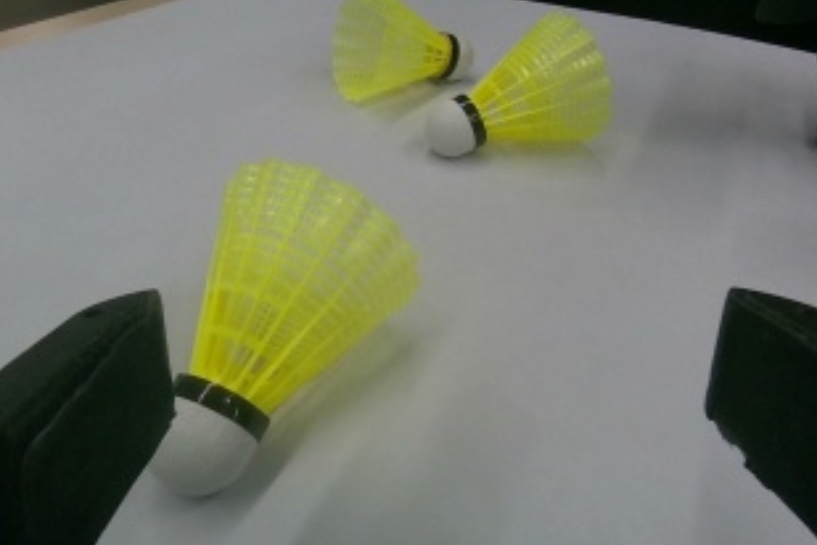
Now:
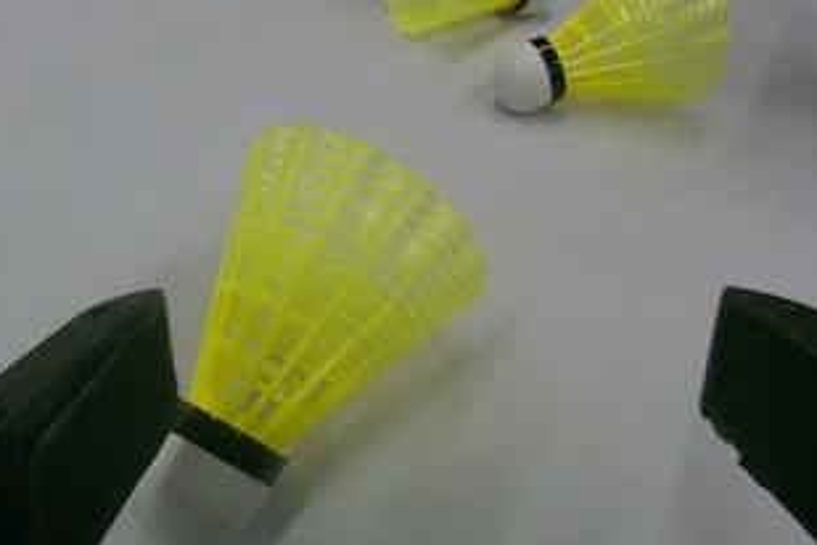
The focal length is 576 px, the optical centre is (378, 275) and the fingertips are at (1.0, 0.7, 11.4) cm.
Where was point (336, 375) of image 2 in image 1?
[304, 348]
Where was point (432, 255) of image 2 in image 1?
[372, 250]
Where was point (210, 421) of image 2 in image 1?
[207, 386]
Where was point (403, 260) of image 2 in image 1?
[349, 254]
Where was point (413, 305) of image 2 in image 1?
[361, 290]
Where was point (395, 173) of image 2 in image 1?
[338, 189]
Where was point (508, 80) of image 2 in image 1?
[438, 131]
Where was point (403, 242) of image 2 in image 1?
[348, 240]
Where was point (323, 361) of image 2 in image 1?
[293, 336]
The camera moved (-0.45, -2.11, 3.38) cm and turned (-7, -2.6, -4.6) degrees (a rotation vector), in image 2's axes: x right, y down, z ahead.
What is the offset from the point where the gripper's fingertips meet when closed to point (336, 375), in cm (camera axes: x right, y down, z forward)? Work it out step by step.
Match in image 1: (304, 348)
Lens distortion: small
Without the rotation = (304, 348) rotated by (7, 2.6, 4.6) degrees = (328, 272)
Parallax in y = 272 - 375 = -103 px
Pixels from centre = 272 - 275 = -3 px
Depth = (focal length * move down - pixels from centre * move ahead) / parallax = (576 * (-2.11) - (-3) * 3.38) / (-103) = (-1215.36 - (-10.14)) / (-103) = -1205.22 / (-103) = 11.7 cm
Right of the camera = (x - centre x) * depth / focal length = (336 - 378) * 11.7 / 576 = -0.9 cm
Down from the camera = (y - centre y) * depth / focal length = (375 - 275) * 11.7 / 576 = 2.0 cm
Offset = (right, down, depth) - fingertips = (-0.9, 2.0, 11.7) - (1.0, 0.7, 11.4) = (-1.9, 1.3, 0.3) cm
If I closed now, would that point be between the fingertips? maybe
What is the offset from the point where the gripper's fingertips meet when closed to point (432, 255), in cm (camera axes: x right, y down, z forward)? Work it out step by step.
Match in image 1: (372, 250)
Lens distortion: small
Without the rotation = (372, 250) rotated by (7, 2.6, 4.6) degrees = (403, 179)
Parallax in y = 179 - 255 = -76 px
Pixels from centre = 179 - 275 = -96 px
Depth = (focal length * move down - pixels from centre * move ahead) / parallax = (576 * (-2.11) - (-96) * 3.38) / (-76) = (-1215.36 - (-324.48)) / (-76) = -890.88 / (-76) = 11.7 cm
Right of the camera = (x - centre x) * depth / focal length = (432 - 378) * 11.7 / 576 = 1.1 cm
Down from the camera = (y - centre y) * depth / focal length = (255 - 275) * 11.7 / 576 = -0.4 cm
Offset = (right, down, depth) - fingertips = (1.1, -0.4, 11.7) - (1.0, 0.7, 11.4) = (0.1, -1.1, 0.3) cm
If I closed now, would that point be between the fingertips? maybe
